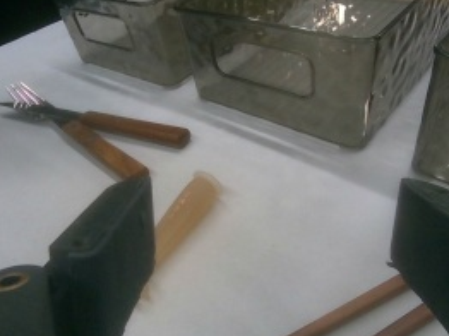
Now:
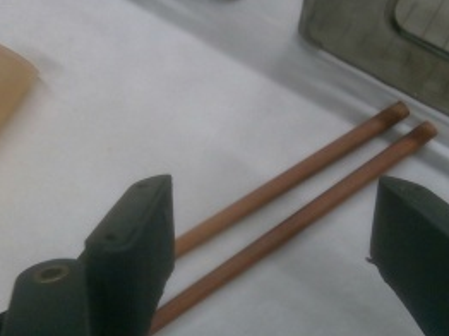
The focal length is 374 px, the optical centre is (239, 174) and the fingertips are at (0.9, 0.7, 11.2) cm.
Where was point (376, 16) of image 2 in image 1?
out of view
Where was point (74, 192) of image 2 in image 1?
[245, 275]
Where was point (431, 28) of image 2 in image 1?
out of view
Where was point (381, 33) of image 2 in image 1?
out of view
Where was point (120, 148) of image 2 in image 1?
[280, 244]
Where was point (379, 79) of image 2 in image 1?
out of view
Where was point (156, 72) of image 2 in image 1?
[304, 196]
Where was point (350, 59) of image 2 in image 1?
out of view
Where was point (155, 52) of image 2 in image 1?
[302, 183]
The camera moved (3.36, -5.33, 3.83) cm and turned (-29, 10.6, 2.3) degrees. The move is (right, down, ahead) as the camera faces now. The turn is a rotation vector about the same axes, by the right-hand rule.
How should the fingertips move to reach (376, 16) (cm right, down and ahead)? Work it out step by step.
Same point in image 1: out of view, so can't triangulate
Depth by eye ≈ 13.1 cm
Right of the camera = (x − centre x) × depth ÷ focal length = (376 − 239) × 13.1 ÷ 374 = 4.8 cm
Down from the camera = (y − centre y) × depth ÷ focal length = (16 − 174) × 13.1 ÷ 374 = -5.5 cm
Offset = (right, down, depth) − fingertips = (4.8, -5.5, 13.1) − (0.9, 0.7, 11.2) = (3.9, -6.2, 1.9) cm
If I closed now, would that point be between the fingertips? no
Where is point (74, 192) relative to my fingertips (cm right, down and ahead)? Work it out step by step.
Same point in image 1: (245, 275)
Lens distortion: small
Without the rotation = (245, 275) rotated by (29, -10.6, -2.3) degrees = (174, 82)
Shift in y = 82 − 192 = -110 px
Pixels from centre = 82 − 174 = -92 px
Depth = (focal length × move down − pixels from centre × move ahead) ÷ shift = (374 × (-5.33) − (-92) × 3.83) ÷ (-110) = (-1993.42 − (-352.36)) ÷ (-110) = -1641.06 ÷ (-110) = 14.9 cm
Right of the camera = (x − centre x) × depth ÷ focal length = (74 − 239) × 14.9 ÷ 374 = -6.6 cm
Down from the camera = (y − centre y) × depth ÷ focal length = (192 − 174) × 14.9 ÷ 374 = 0.7 cm
Offset = (right, down, depth) − fingertips = (-6.6, 0.7, 14.9) − (0.9, 0.7, 11.2) = (-7.5, 0.0, 3.7) cm
If I closed now, would that point be between the fingertips? no
